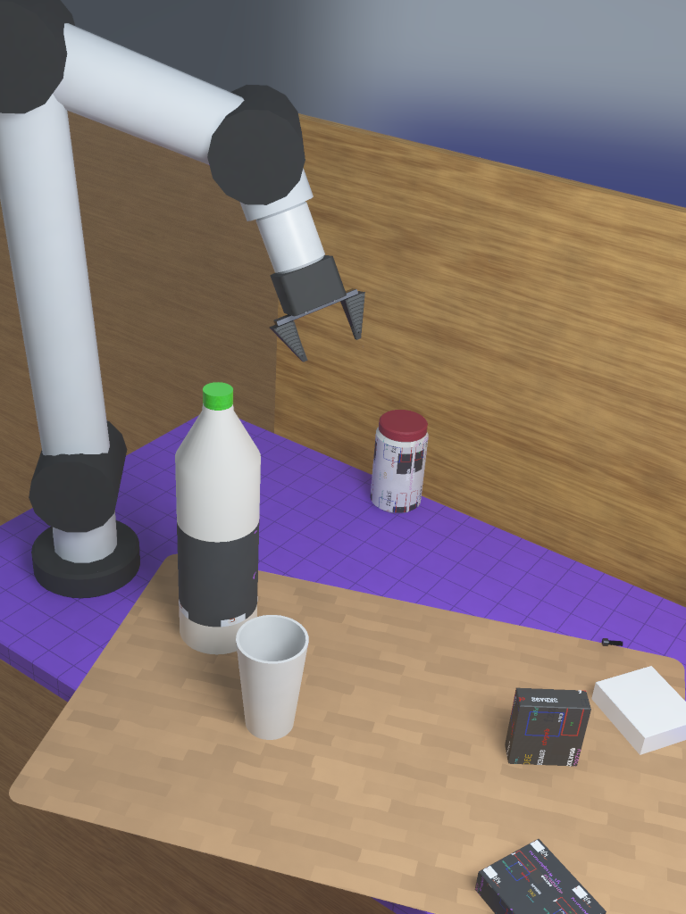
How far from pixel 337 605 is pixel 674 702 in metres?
0.394

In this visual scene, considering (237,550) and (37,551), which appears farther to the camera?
(37,551)

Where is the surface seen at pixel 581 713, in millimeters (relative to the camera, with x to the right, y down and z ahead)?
(232, 250, 1041)

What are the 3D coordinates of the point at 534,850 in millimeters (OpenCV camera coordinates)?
(172, 353, 959)

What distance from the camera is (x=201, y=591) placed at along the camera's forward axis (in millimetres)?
1144

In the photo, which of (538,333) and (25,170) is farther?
(538,333)

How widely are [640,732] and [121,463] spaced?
25.29 inches

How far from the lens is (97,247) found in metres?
4.394

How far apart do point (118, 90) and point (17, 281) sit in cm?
22.0

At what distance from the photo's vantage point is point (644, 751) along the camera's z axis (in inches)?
43.21

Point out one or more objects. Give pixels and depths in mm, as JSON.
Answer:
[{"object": "jar", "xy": [399, 461], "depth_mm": 1395}, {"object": "bottle", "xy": [217, 525], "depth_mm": 1096}]

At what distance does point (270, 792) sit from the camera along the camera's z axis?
103.0 cm

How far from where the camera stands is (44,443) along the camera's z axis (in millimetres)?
1185

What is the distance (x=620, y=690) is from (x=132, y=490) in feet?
2.272

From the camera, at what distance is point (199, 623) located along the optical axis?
1.169m

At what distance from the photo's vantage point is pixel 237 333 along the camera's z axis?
3.780 m

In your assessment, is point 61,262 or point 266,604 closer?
point 61,262

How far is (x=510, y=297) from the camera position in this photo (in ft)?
4.853
